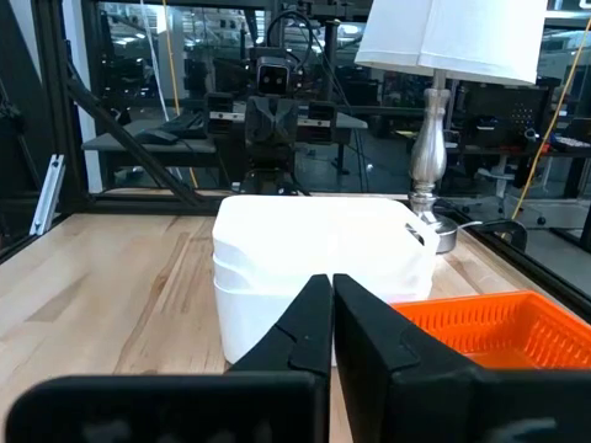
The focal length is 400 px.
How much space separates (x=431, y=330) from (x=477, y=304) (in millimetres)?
48

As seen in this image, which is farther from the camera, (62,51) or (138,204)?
(138,204)

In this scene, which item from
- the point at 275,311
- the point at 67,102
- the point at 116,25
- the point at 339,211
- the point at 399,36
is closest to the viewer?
the point at 275,311

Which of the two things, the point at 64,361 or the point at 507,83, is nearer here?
the point at 64,361

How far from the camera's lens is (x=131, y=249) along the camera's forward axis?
591mm

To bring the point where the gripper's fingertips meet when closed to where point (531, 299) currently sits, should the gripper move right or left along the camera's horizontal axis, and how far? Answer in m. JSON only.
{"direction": "right", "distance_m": 0.206}

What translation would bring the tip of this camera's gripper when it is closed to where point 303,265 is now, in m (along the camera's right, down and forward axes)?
(-0.004, 0.017, 0.216)

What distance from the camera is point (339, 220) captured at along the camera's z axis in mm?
411

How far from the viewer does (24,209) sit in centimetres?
72.9

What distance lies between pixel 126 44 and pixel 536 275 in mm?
3742

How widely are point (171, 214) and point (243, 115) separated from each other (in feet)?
0.896

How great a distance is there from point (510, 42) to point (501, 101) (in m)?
2.019

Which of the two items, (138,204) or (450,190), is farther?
(450,190)

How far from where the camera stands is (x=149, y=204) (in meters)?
0.740

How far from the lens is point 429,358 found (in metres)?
0.061

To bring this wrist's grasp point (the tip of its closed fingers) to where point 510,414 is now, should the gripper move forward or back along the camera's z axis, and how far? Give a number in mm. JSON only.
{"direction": "back", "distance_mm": 75}

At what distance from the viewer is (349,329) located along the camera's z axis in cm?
8.2

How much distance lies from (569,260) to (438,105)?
2.658 meters

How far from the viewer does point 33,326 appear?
1.323 ft

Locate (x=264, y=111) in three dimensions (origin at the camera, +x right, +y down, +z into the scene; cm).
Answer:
(-4.3, -15.3, 55.2)

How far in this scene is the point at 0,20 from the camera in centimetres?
248.5

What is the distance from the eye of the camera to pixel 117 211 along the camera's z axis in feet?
2.415

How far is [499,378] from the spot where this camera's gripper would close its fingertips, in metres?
0.074

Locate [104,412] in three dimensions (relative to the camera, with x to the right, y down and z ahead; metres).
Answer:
(-0.017, 0.017, 0.035)

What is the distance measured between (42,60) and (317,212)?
0.547 m

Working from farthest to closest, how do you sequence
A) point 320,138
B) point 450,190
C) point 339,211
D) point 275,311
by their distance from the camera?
point 450,190 > point 320,138 > point 339,211 > point 275,311

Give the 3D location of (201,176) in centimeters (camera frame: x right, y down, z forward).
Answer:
(-26.6, -12.8, 113.0)
